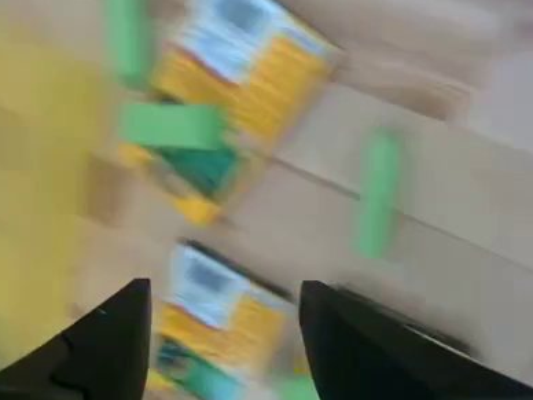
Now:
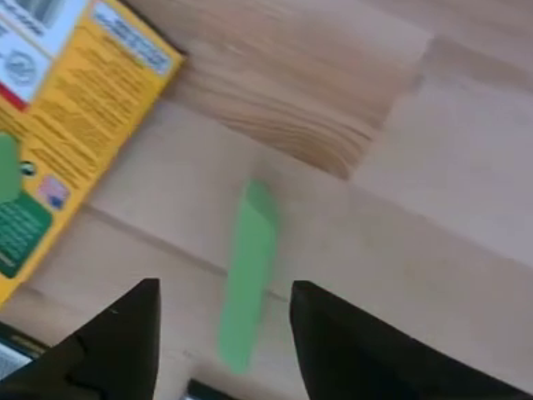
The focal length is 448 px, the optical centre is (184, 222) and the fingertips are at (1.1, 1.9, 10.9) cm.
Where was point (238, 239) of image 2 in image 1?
[373, 171]
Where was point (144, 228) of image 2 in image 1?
[308, 170]
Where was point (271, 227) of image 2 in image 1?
[396, 159]
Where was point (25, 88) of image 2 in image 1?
[237, 78]
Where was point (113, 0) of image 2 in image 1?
[297, 20]
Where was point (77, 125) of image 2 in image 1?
[271, 99]
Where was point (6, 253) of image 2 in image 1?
[216, 186]
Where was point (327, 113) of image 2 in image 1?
[437, 78]
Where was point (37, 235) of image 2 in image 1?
[238, 174]
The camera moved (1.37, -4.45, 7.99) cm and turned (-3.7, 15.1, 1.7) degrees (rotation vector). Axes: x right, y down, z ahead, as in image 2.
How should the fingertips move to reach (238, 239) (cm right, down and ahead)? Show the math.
Same point in image 1: (373, 171)
Lens distortion: small
Corrected for the turn = (373, 171) rotated by (3.7, -15.1, -1.7) degrees = (244, 142)
Shift in y = 142 - 239 = -97 px
Pixels from centre = 142 - 222 = -80 px
Depth = (focal length * move down - pixels from centre * move ahead) / shift = (448 * (-4.45) - (-80) * 7.99) / (-97) = (-1993.6 - (-639.2)) / (-97) = -1354.4 / (-97) = 14.0 cm
Right of the camera = (x - centre x) * depth / focal length = (238 - 184) * 14.0 / 448 = 1.7 cm
Down from the camera = (y - centre y) * depth / focal length = (239 - 222) * 14.0 / 448 = 0.5 cm
Offset = (right, down, depth) - fingertips = (1.7, 0.5, 14.0) - (1.1, 1.9, 10.9) = (0.6, -1.4, 3.1) cm
Is that point where the fingertips would close? no
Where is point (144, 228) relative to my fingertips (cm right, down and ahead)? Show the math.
Same point in image 1: (308, 170)
Lens distortion: small
Corrected for the turn = (308, 170) rotated by (3.7, -15.1, -1.7) degrees = (186, 141)
Shift in y = 141 - 228 = -87 px
Pixels from centre = 141 - 222 = -81 px
Depth = (focal length * move down - pixels from centre * move ahead) / shift = (448 * (-4.45) - (-81) * 7.99) / (-87) = (-1993.6 - (-647.19)) / (-87) = -1346.41 / (-87) = 15.5 cm
Right of the camera = (x - centre x) * depth / focal length = (144 - 184) * 15.5 / 448 = -1.4 cm
Down from the camera = (y - centre y) * depth / focal length = (228 - 222) * 15.5 / 448 = 0.2 cm
Offset = (right, down, depth) - fingertips = (-1.4, 0.2, 15.5) - (1.1, 1.9, 10.9) = (-2.5, -1.7, 4.6) cm
Is that point where the fingertips would close? no
